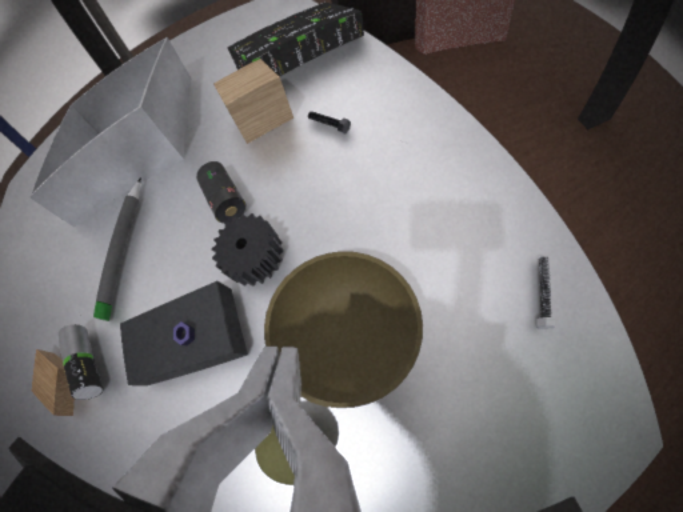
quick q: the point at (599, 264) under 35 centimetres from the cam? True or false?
false
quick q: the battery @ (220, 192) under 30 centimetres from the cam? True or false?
true
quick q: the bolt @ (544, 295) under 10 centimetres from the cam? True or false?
false
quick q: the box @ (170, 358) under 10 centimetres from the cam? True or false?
false
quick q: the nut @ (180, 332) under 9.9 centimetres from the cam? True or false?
false
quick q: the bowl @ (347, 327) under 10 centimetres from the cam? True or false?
false
